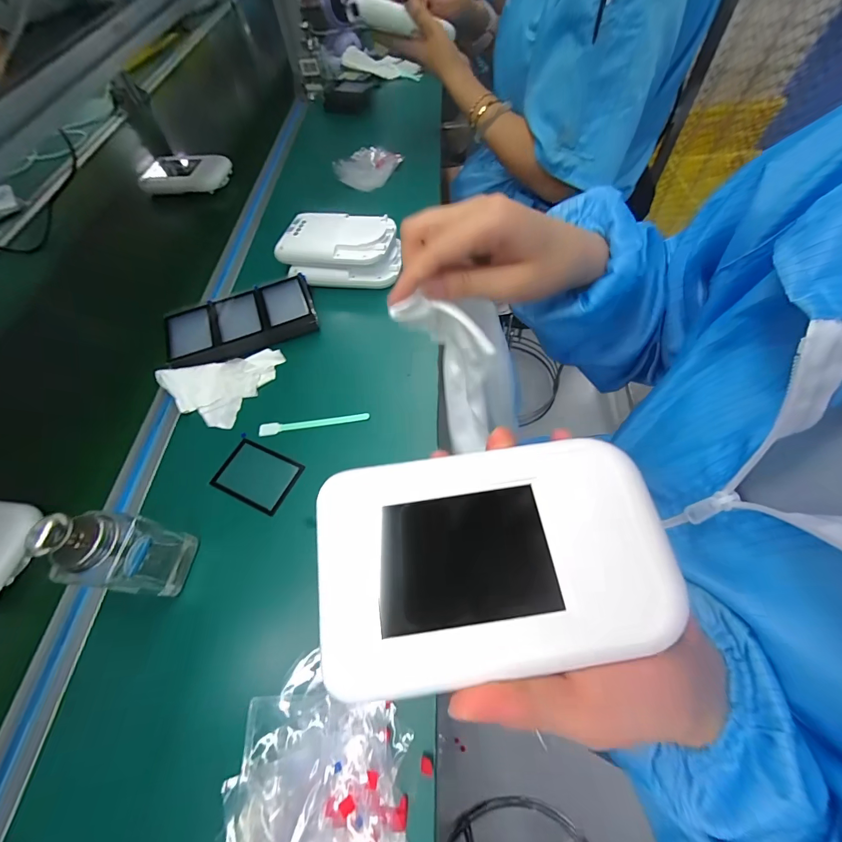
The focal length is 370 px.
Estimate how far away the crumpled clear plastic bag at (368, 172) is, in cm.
65.6
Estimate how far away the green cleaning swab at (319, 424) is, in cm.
41.1
